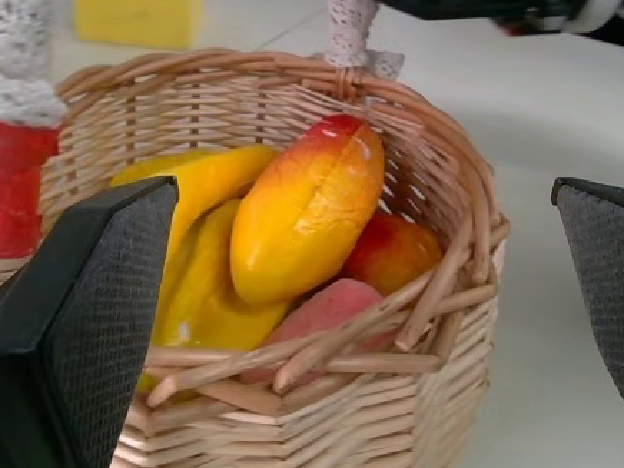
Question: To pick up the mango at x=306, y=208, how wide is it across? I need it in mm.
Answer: 45 mm

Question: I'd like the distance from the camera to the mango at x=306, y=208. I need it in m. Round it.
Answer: 0.21 m

